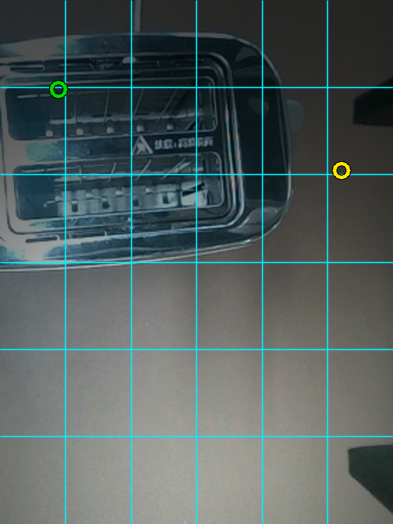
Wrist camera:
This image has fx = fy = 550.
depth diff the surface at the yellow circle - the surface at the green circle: 229 millimetres
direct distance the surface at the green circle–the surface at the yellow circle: 339 millimetres
